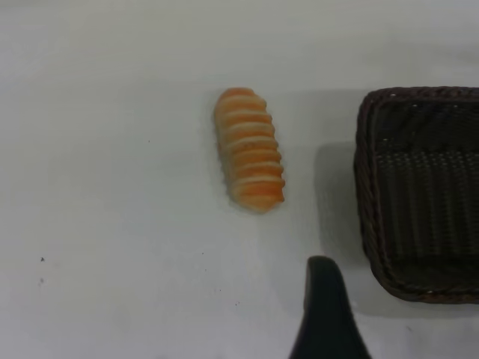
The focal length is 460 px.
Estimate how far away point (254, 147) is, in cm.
48.4
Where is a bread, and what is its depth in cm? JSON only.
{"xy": [250, 156], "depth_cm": 47.9}
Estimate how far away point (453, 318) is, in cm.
48.8
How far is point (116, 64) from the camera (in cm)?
54.4
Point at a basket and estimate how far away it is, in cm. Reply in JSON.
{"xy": [416, 158], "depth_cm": 54.6}
